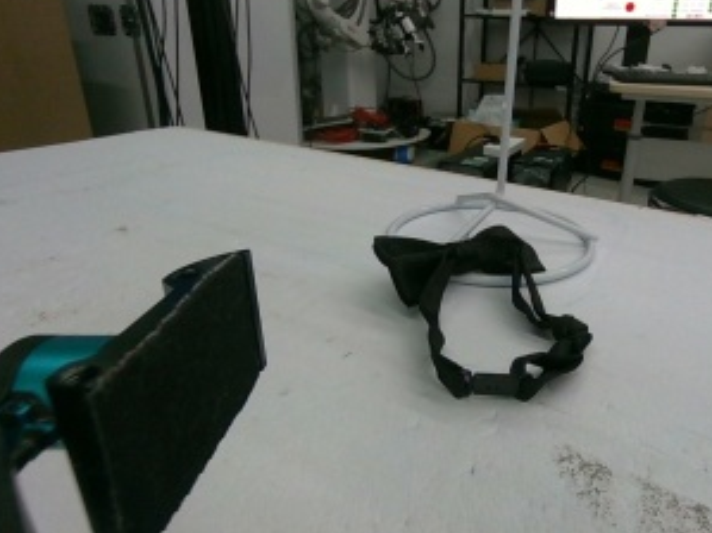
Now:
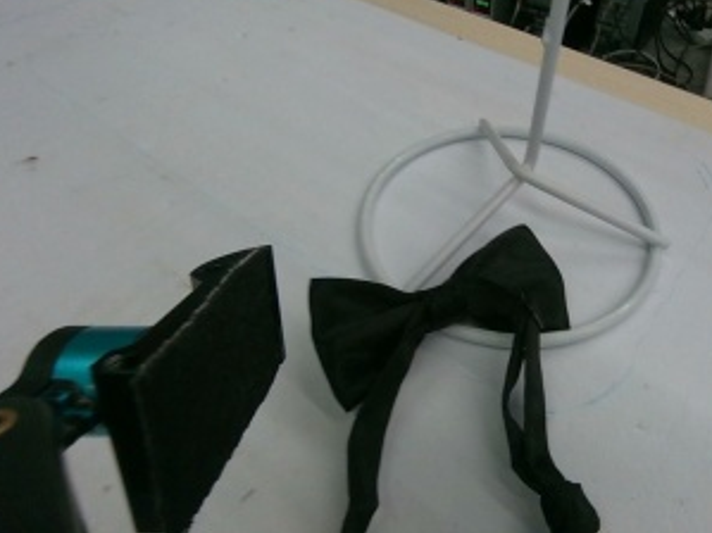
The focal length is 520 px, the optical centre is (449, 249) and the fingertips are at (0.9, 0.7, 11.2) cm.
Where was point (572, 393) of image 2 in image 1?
[555, 301]
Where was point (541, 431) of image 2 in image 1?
[541, 307]
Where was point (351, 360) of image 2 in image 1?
[410, 272]
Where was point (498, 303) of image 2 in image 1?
[499, 253]
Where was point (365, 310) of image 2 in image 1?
[414, 250]
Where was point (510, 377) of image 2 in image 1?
[514, 288]
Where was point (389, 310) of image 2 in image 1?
[430, 250]
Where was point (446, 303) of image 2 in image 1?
[465, 250]
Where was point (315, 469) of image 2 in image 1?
[390, 341]
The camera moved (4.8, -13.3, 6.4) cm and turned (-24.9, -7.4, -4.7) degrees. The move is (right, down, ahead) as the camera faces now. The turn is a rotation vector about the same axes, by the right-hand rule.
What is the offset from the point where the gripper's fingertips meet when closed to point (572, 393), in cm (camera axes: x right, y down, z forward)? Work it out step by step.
In image 1: (555, 301)
Lens distortion: small
Without the rotation = (555, 301) rotated by (24.9, 7.4, 4.7) degrees = (640, 78)
Disparity in y = 78 - 393 = -315 px
Pixels from centre = 78 - 249 = -171 px
Depth = (focal length * move down - pixels from centre * move ahead) / disparity = (520 * (-13.3) - (-171) * 6.4) / (-315) = (-6916 - (-1094.4)) / (-315) = -5821.6 / (-315) = 18.5 cm
Right of the camera = (x - centre x) * depth / focal length = (572 - 449) * 18.5 / 520 = 4.4 cm
Down from the camera = (y - centre y) * depth / focal length = (393 - 249) * 18.5 / 520 = 5.1 cm
From the fingertips = (right, down, depth) - fingertips = (4.4, 5.1, 18.5) - (0.9, 0.7, 11.2) = (3.5, 4.4, 7.3) cm
Between the fingers? no
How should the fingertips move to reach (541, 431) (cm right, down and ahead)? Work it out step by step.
In image 1: (541, 307)
Lens distortion: small
Without the rotation = (541, 307) rotated by (24.9, 7.4, 4.7) degrees = (624, 84)
Disparity in y = 84 - 431 = -347 px
Pixels from centre = 84 - 249 = -165 px
Depth = (focal length * move down - pixels from centre * move ahead) / disparity = (520 * (-13.3) - (-165) * 6.4) / (-347) = (-6916 - (-1056)) / (-347) = -5860 / (-347) = 16.9 cm
Right of the camera = (x - centre x) * depth / focal length = (541 - 449) * 16.9 / 520 = 3.0 cm
Down from the camera = (y - centre y) * depth / focal length = (431 - 249) * 16.9 / 520 = 5.9 cm
From the fingertips = (right, down, depth) - fingertips = (3.0, 5.9, 16.9) - (0.9, 0.7, 11.2) = (2.1, 5.2, 5.7) cm
Between the fingers? no
